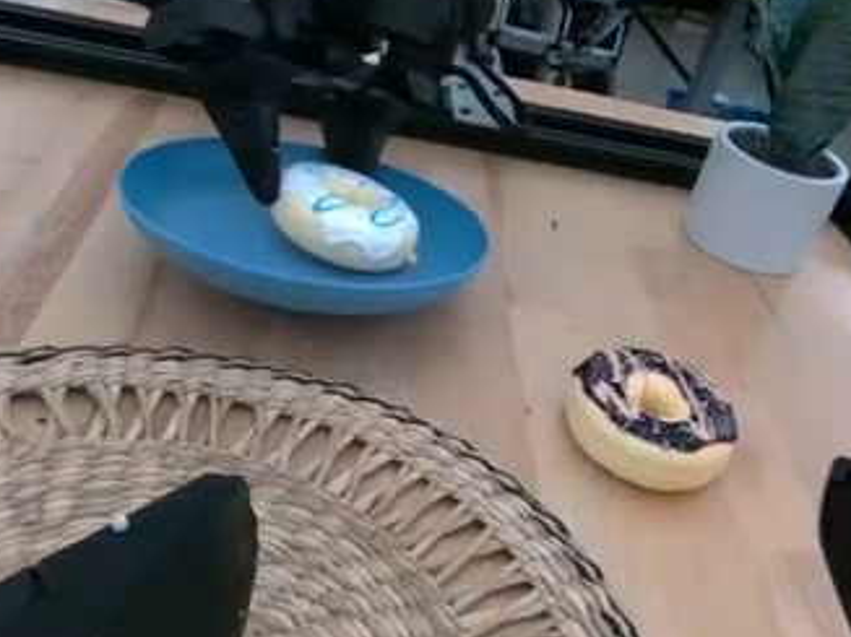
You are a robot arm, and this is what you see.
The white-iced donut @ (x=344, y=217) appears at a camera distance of 16.6 in.
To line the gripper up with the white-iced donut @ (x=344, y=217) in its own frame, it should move 2.8 in left and 1.2 in down.
